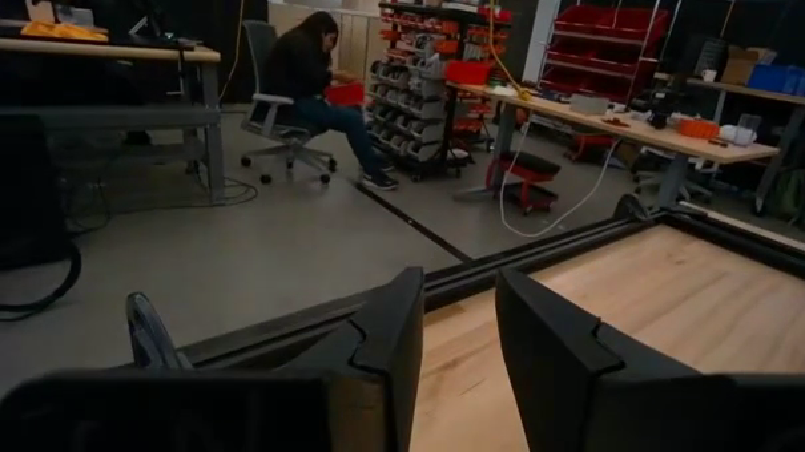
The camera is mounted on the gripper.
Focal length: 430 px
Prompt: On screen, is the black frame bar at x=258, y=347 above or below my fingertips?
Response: below

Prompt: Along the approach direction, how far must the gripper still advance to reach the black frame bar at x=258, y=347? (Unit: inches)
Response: approx. 7.0 inches

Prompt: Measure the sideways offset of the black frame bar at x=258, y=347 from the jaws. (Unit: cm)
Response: left by 14.0 centimeters

